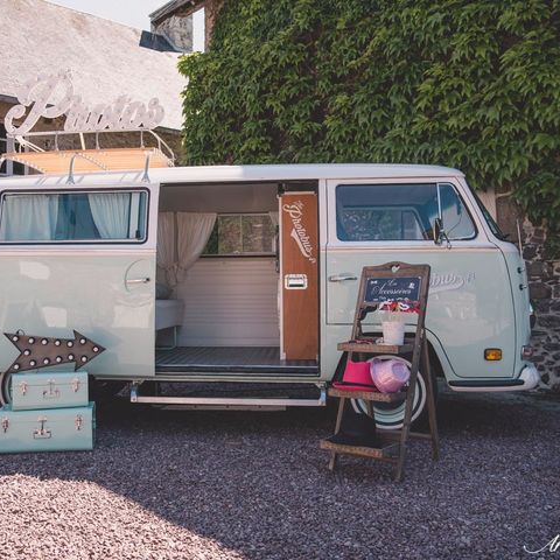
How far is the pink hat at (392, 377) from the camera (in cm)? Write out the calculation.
Edges: (370, 372), (410, 372)
Physical size ~ 28.7 cm
Size in pixels = 410 - 370 = 40 px
Focal length ~ 650 px
Distance from the camera = focal length * physical size / size in pixels = 650 * 28.7 / 40 = 466.4 cm
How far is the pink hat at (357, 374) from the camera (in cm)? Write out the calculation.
Edges: (334, 384), (374, 384)
Physical size ~ 29.0 cm
Size in pixels = 374 - 334 = 40 px
Distance from the camera = focal length * physical size / size in pixels = 650 * 29.0 / 40 = 471.2 cm
